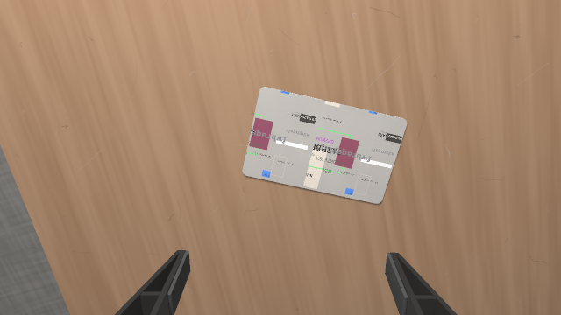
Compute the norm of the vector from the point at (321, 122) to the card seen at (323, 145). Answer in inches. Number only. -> 0.6
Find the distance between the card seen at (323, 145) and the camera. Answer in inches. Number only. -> 9.9
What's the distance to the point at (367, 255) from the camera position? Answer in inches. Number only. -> 10.8
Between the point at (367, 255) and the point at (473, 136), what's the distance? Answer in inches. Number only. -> 3.8
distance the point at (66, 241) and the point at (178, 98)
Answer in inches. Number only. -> 4.7
